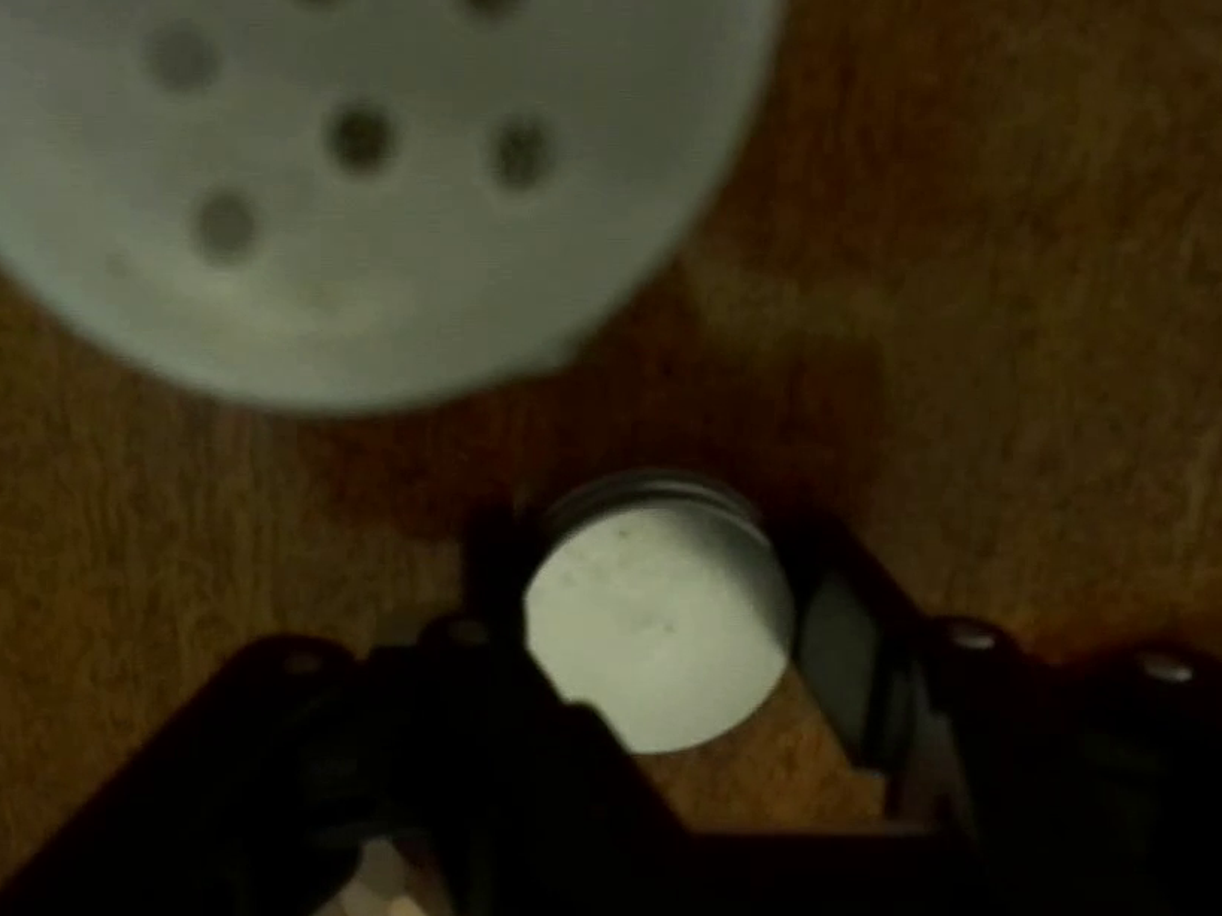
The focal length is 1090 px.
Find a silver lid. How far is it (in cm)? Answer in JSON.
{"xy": [657, 630], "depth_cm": 16.2}
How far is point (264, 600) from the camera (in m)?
0.17
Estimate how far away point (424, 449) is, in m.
0.16
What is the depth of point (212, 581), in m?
0.17
